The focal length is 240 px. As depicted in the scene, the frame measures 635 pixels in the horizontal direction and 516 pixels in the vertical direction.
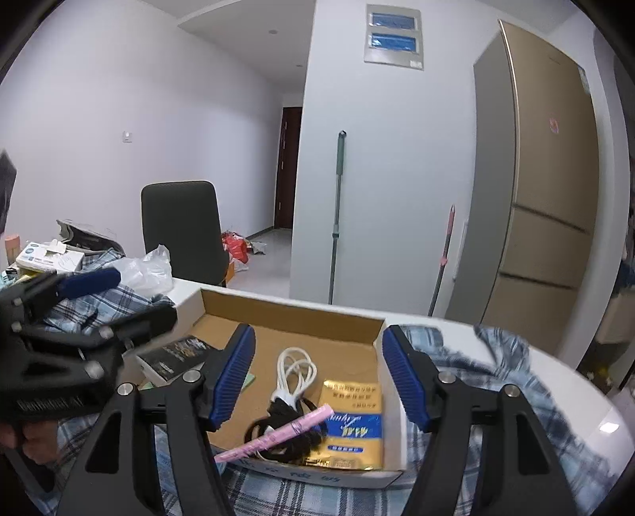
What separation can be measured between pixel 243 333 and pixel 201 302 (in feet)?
0.734

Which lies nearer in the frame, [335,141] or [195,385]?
[195,385]

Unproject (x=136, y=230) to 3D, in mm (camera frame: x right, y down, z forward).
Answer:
(-1403, -273, 1510)

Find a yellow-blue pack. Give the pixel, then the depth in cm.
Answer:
[355, 421], 16.0 cm

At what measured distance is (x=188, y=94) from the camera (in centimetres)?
161.0

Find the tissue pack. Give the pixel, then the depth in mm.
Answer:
(179, 353), 168 mm

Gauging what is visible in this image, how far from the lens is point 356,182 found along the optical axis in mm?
1198

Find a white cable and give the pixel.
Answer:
[296,369]

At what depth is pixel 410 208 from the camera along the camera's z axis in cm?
116.9

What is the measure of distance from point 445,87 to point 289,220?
11.257 ft

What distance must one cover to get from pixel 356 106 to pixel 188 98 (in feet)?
5.457

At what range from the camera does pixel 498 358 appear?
0.242 metres

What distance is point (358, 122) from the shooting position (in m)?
1.098

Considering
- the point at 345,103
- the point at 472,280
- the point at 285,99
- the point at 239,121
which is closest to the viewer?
the point at 472,280

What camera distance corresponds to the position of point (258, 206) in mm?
3528

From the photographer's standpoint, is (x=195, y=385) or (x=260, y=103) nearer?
(x=195, y=385)

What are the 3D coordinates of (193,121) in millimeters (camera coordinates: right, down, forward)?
(-1172, -1372, 1817)

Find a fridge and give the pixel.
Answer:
[544, 199]

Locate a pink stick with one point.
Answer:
(278, 435)

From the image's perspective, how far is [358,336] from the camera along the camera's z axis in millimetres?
278

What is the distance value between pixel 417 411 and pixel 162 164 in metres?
2.240

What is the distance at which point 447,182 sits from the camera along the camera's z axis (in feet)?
3.526
